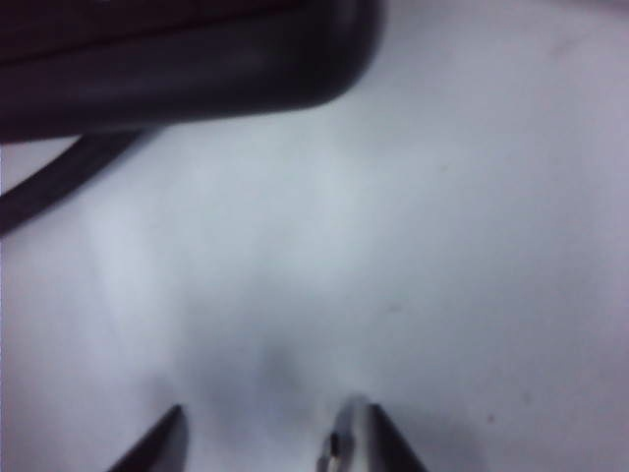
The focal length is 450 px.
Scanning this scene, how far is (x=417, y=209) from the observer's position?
0.10 metres

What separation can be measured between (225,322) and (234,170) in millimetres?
38

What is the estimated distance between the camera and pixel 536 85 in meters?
0.09

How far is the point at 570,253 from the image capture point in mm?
90

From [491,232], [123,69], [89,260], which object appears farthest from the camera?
[89,260]

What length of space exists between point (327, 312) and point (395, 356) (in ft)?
0.06

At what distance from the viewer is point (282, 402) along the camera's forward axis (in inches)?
4.35

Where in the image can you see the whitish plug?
(336,462)

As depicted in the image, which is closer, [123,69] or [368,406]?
[123,69]

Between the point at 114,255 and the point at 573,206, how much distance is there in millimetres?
109

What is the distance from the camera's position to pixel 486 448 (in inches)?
3.89

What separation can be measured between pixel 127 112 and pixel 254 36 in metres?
0.03

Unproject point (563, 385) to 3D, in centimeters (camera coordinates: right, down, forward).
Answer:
(5.1, 3.1, 9.3)

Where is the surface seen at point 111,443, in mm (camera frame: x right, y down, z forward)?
(-58, 58, 125)

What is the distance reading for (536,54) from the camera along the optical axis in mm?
88

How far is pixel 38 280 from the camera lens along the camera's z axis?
0.413ft

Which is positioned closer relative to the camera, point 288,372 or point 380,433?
point 380,433

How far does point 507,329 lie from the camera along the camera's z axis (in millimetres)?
95
